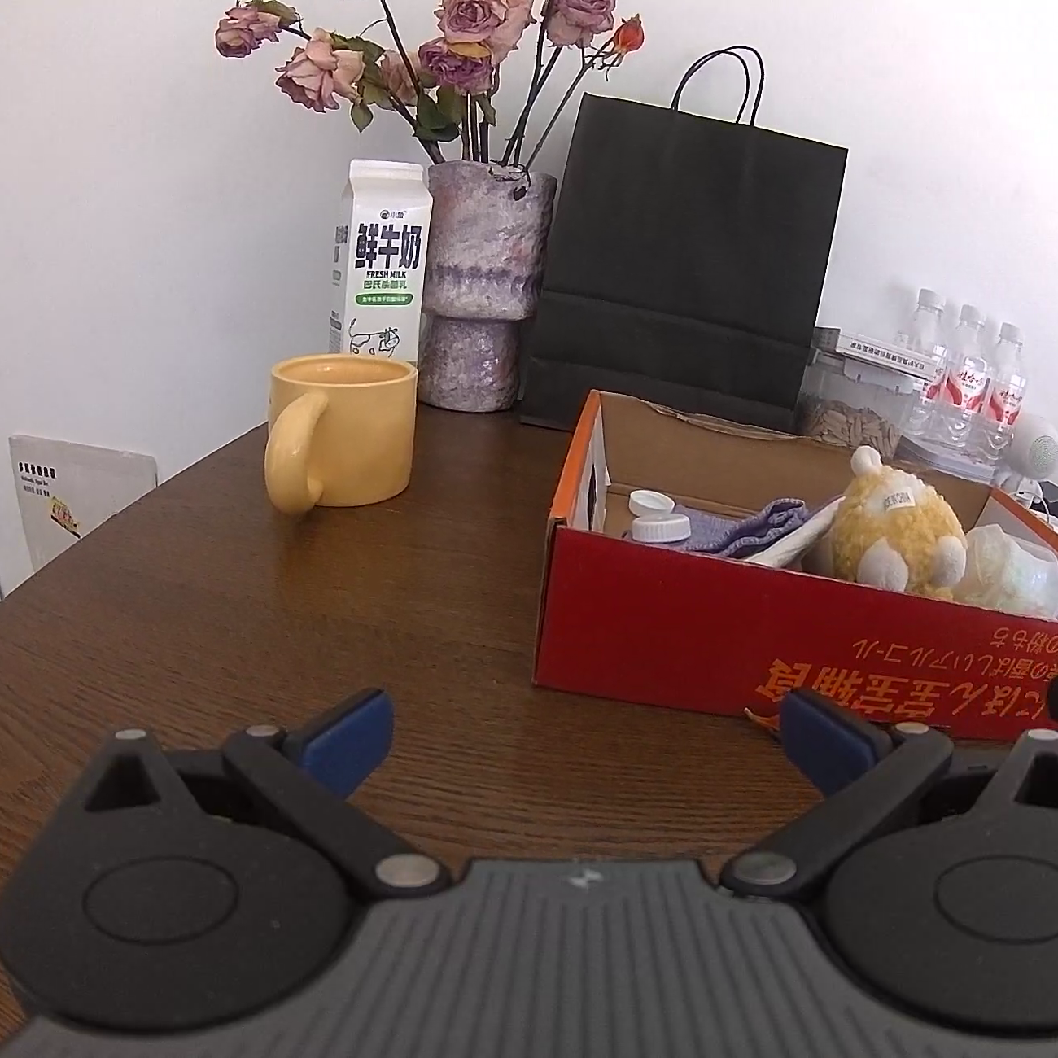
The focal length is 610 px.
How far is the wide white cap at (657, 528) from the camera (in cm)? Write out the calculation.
Actual span ≈ 3.0 cm
Opposite edges: (630, 530), (690, 526)
Span in pixels = √((690 - 630)² + (530 - 526)²) = 60 px
Depth = focal length · actual span / span in pixels = 610 · 3.0 / 60 = 30.5 cm
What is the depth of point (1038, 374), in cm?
60.4
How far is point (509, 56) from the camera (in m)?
0.49
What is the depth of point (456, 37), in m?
0.33
